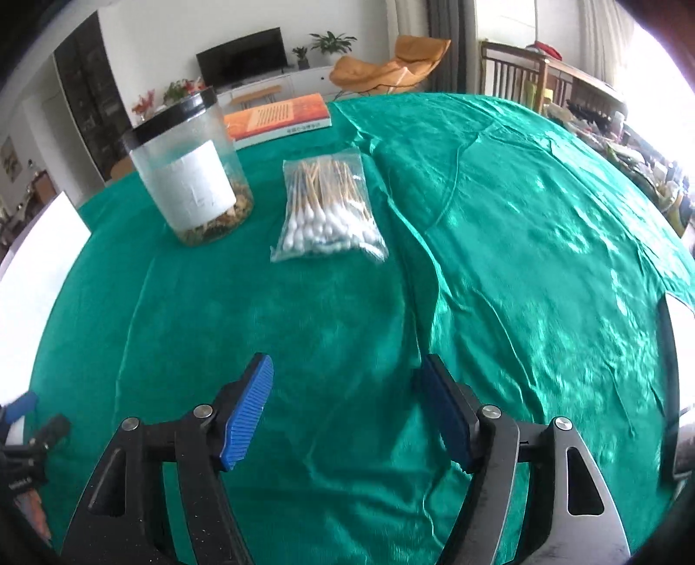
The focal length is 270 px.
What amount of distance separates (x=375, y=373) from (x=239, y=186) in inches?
7.00

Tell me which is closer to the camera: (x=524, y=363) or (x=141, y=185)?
(x=524, y=363)

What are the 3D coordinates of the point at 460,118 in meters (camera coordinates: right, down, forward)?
(0.180, -0.261, 0.328)

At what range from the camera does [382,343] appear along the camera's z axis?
0.430 feet

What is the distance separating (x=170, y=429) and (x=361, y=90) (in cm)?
194.5

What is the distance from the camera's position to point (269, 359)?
11.5cm

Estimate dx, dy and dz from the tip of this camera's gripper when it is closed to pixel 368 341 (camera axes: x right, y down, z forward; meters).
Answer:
(0.011, -0.009, 0.004)

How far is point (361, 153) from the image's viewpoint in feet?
0.852

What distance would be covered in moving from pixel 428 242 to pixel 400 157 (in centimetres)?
12.8

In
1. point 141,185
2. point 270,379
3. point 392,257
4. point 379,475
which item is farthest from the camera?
point 141,185

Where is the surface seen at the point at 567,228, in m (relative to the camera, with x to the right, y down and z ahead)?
(0.189, -0.050, 0.164)

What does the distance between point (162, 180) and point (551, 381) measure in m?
0.273

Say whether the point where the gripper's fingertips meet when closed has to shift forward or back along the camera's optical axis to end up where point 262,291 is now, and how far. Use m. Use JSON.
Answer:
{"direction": "forward", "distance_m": 0.034}

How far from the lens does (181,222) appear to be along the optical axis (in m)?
0.182

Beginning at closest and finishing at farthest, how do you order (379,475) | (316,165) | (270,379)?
(379,475) → (270,379) → (316,165)

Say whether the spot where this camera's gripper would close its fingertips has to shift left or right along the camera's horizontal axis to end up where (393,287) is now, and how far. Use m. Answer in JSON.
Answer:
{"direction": "right", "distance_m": 0.027}

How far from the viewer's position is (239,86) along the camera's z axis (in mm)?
1974

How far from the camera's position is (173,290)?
176 millimetres

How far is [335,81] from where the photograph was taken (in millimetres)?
1514

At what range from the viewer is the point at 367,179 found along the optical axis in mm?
225

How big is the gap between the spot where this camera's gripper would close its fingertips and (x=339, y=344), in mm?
10

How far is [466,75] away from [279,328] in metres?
2.624

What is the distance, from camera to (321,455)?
3.97 inches

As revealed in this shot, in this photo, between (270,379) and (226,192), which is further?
(226,192)

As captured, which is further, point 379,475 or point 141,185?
point 141,185

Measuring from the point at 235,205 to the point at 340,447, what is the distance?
18.8 centimetres

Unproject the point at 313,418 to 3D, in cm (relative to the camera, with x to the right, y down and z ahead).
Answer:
(-1.4, 6.0, 11.2)
